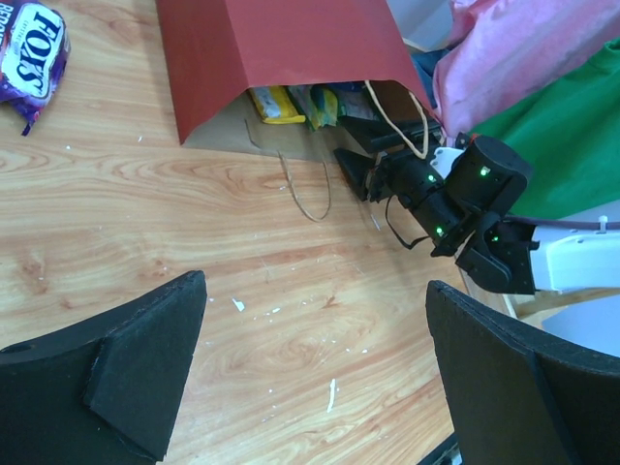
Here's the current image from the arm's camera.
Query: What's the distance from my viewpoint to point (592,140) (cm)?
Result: It's 56.1 cm away.
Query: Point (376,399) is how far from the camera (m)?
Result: 0.429 m from the camera.
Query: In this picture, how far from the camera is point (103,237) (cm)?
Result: Estimated at 31.9 cm.
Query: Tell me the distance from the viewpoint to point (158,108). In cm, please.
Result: 39.9 cm.
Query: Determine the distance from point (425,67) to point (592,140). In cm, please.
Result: It's about 31.7 cm.
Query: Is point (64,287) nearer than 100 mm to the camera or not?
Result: No
